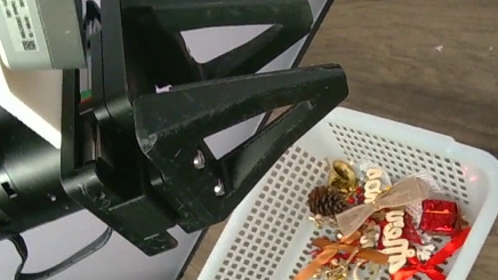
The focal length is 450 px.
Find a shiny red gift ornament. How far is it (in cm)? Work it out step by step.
Pixel: (440, 217)
Opposite edges: (422, 216), (461, 218)
Size in the image = √((461 − 422)² + (218 − 216)²) = 39 px
True size ≈ 3.9 cm
Distance from the camera = focal length × true size ÷ size in the image = 450 × 3.9 ÷ 39 = 45.0 cm
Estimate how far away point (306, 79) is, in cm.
16.0
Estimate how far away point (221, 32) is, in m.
0.696
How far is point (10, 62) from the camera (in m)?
0.124
